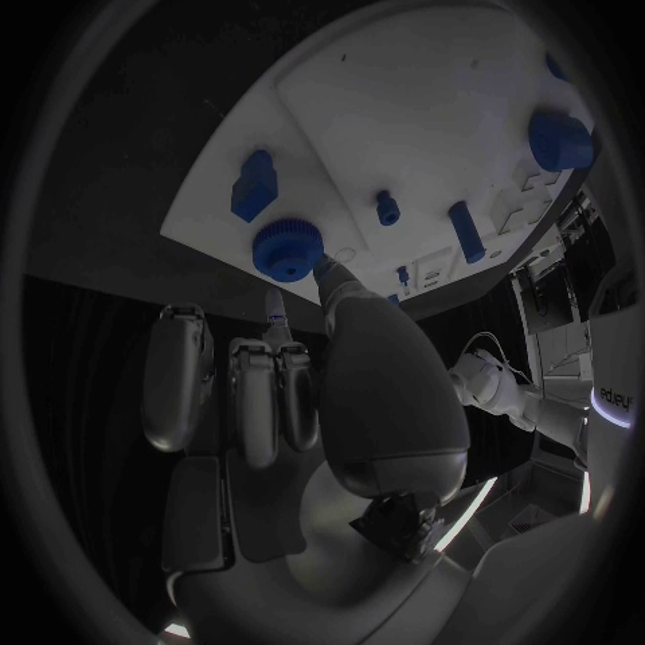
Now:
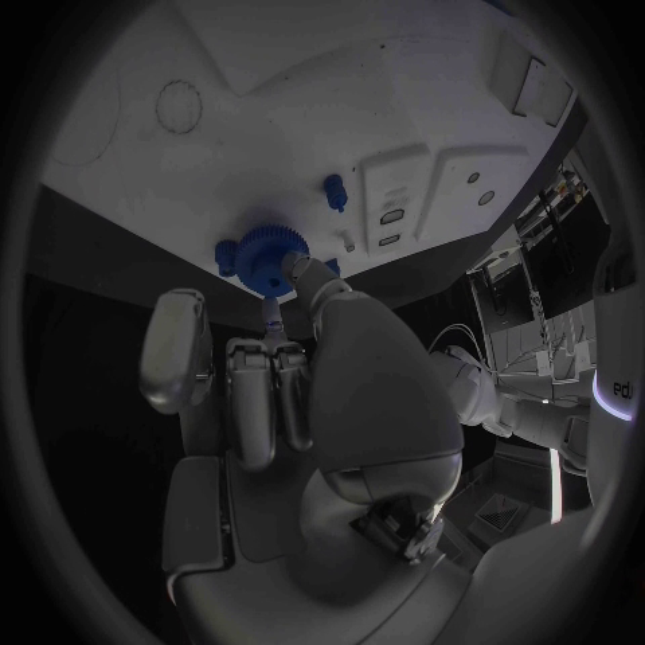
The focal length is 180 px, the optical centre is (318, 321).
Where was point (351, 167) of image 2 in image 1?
[411, 262]
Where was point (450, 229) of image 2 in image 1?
[473, 269]
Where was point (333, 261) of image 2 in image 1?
[395, 296]
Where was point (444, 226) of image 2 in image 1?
[467, 270]
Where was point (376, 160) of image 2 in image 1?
[424, 259]
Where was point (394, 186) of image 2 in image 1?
[433, 266]
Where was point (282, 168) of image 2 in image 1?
[379, 268]
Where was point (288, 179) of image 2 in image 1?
[381, 270]
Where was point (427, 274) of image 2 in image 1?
[462, 291]
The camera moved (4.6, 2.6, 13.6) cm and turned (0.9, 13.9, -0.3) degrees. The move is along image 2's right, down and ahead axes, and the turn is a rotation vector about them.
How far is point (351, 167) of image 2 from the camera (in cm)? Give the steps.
In image 1: (411, 262)
Lens distortion: too large to triangulate
Depth: about 10.6 cm
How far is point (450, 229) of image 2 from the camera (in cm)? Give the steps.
In image 1: (473, 269)
Lens distortion: too large to triangulate
Depth: about 18.9 cm
